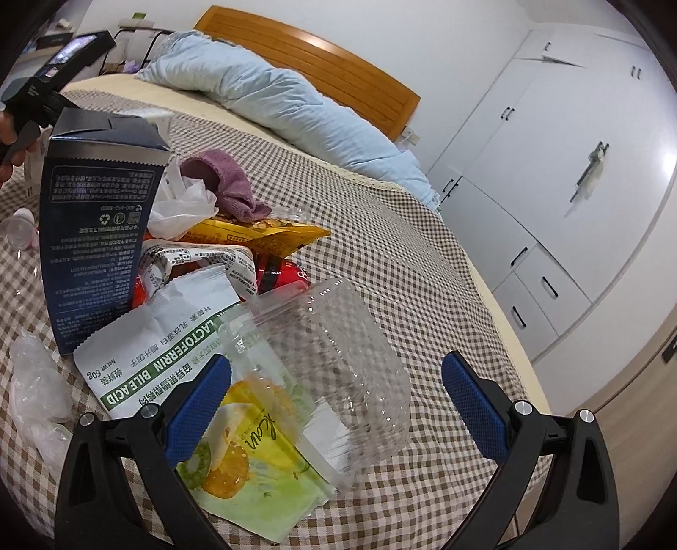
Operator: Determine the distance from the spot at (141,397) to the spot at (265,191).
[A] 36.3 centimetres
[B] 64.7 centimetres
Robot: [A]
Operator: Which one is closer to the lens, the spot at (241,66) or the spot at (141,397), in this image?
[A] the spot at (141,397)
[B] the spot at (241,66)
Robot: [A]
Operator: how far is it the spot at (241,66) to the spot at (402,455)
[A] 28.9 centimetres
[B] 58.0 centimetres
[C] 116.5 centimetres
[D] 14.4 centimetres
Robot: [C]
Operator: What's the distance from my viewpoint to the spot at (194,277)?
[A] 26.8 centimetres
[B] 15.4 centimetres
Robot: [B]
Operator: The spot at (236,475) is how far from the camera?
[A] 5.9 centimetres
[B] 3.3 centimetres
[C] 19.1 centimetres
[D] 10.6 centimetres
Robot: [D]
